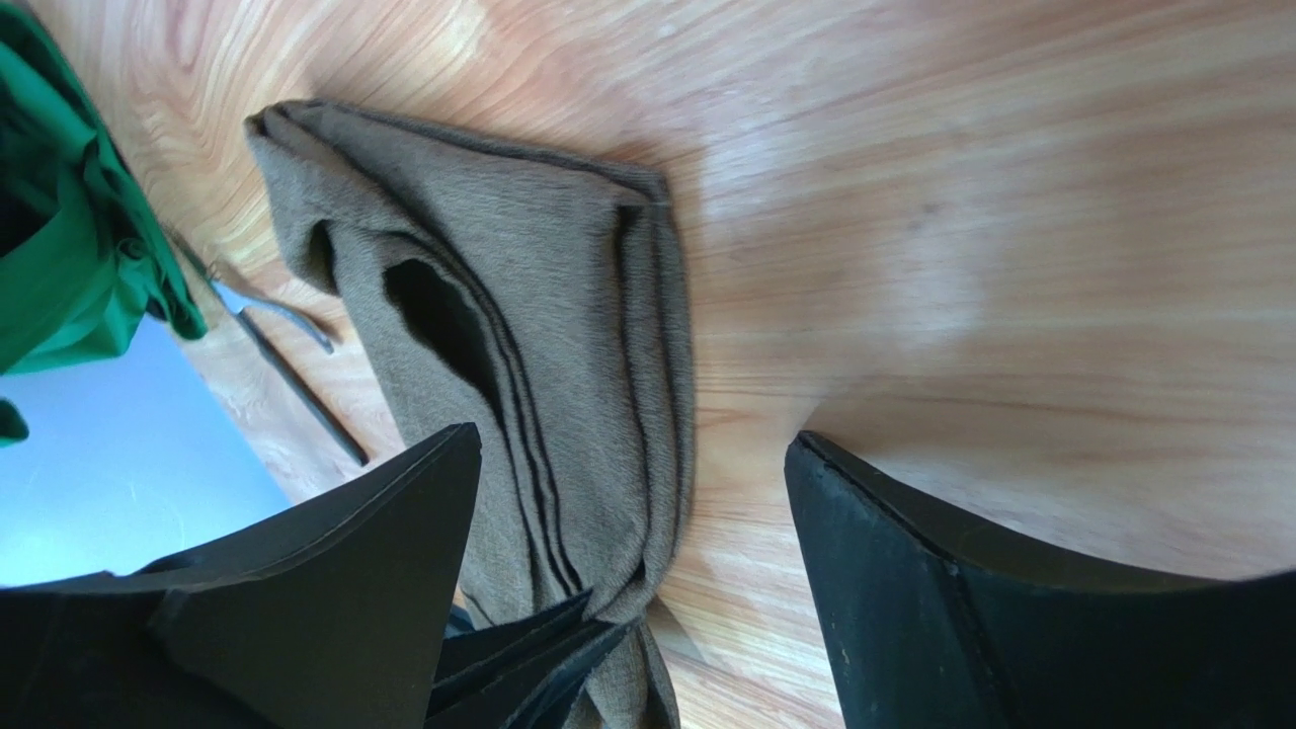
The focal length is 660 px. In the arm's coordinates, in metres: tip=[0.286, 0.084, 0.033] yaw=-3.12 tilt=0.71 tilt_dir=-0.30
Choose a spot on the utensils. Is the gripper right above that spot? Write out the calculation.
Utensils: at (305, 392)
Going straight down, the gripper lands at: (694, 387)
Gap right in the image: about -0.309 m
Gap up in the image: about -0.173 m
Image right, in the arm's axes = (cos(yaw), sin(yaw)) = (cos(-3.12), sin(-3.12)) = (-1.000, -0.022)
Image up, in the arm's axes = (-sin(yaw), cos(yaw)) = (0.022, -1.000)
Move = gap right * image right + gap up * image up = -0.309 * (-1.000, -0.022) + (-0.173) * (0.022, -1.000) = (0.305, 0.180) m
Target = tip + move = (0.286, 0.084) + (0.305, 0.180) = (0.591, 0.264) m
Length of the move = sqrt(0.305^2 + 0.180^2) = 0.354 m
Lined up (within 0.02 m)? 0.354 >= 0.02, so no
